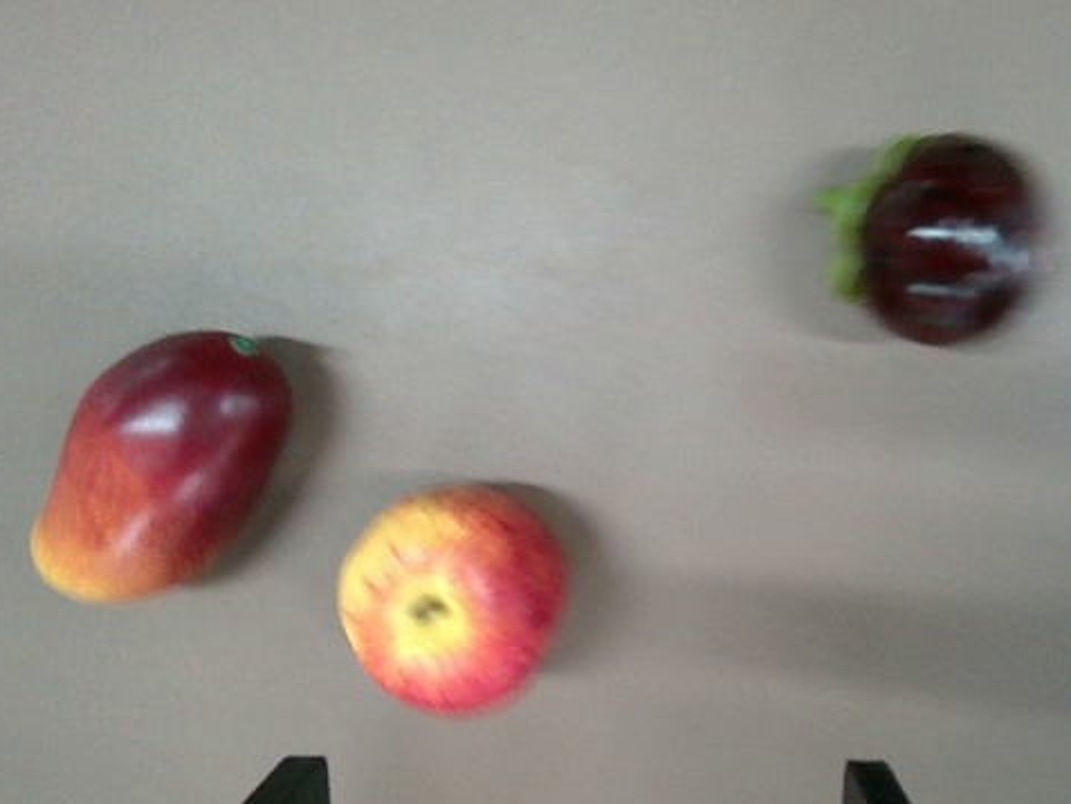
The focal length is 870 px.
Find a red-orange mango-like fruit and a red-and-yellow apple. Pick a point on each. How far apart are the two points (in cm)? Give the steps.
Red-orange mango-like fruit: at (158, 461), depth ≈ 28.8 cm
Red-and-yellow apple: at (452, 600), depth ≈ 27.2 cm
Offset in the image plane ≈ 11.1 cm
Depth offset = 28.8 − 27.2 = 1.6 cm
Total distance = √(offset in the image plane² + depth offset²) = √(11.1² + 1.6²) = 11.2 cm
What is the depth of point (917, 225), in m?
0.247
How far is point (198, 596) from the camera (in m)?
0.357
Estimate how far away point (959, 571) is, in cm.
31.0
